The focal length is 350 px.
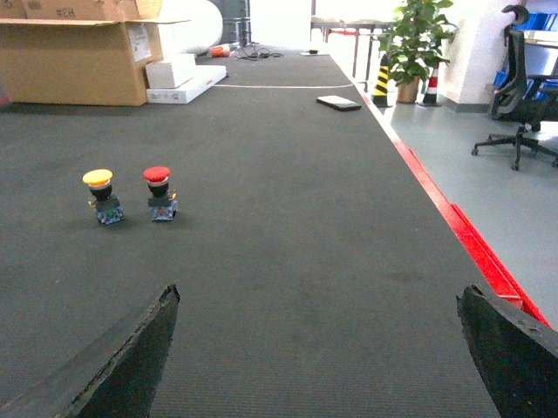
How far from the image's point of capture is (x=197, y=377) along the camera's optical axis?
315 millimetres

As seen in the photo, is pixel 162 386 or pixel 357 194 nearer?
pixel 162 386

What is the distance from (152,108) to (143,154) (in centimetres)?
40.7

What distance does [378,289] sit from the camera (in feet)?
1.359

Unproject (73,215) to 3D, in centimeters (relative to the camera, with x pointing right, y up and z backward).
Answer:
(-33.3, 0.3, -54.9)

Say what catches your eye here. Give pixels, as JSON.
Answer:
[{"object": "office chair", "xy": [522, 87]}]

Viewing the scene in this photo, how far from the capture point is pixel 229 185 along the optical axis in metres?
0.651

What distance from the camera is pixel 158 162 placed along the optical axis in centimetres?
74.7

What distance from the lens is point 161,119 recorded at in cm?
101.8

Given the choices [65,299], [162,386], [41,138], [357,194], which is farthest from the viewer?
[41,138]

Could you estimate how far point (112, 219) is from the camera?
52.6 centimetres

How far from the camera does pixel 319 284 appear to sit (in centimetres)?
42.0

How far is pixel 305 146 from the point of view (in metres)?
0.838

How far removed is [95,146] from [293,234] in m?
0.596

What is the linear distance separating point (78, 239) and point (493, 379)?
0.534 meters

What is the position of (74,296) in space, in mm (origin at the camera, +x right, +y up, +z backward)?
(-241, -91, -399)

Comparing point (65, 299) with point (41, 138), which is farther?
point (41, 138)

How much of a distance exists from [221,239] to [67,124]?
75.7 centimetres
